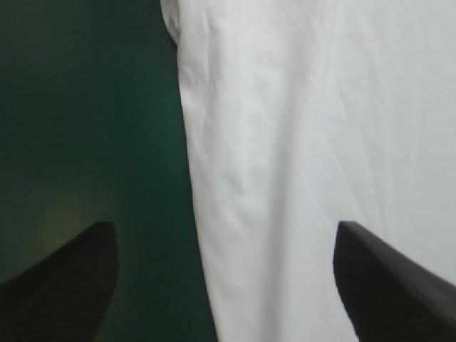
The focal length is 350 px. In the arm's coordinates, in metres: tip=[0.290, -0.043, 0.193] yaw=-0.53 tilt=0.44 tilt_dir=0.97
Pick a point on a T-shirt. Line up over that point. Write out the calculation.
T-shirt: pixel (320, 142)
Going straight down, the gripper lands at: (222, 214)
Error right in the image ≈ 0.070 m
Error up in the image ≈ 0.045 m
Image right, in the arm's axes = (cos(yaw), sin(yaw)) = (cos(-0.53), sin(-0.53)) = (0.863, -0.506)
Image up, in the arm's axes = (-sin(yaw), cos(yaw)) = (0.506, 0.863)
Move = error right × image right + error up × image up = 0.070 × (0.863, -0.506) + 0.045 × (0.506, 0.863) = (0.083, 0.003) m
Goal = tip + move = (0.290, -0.043) + (0.083, 0.003) = (0.373, -0.040) m
Distance to move = √(0.083² + 0.003²) = 0.083 m
Lined up to begin with (within 0.02 m)? 0.083 ≥ 0.02, so no
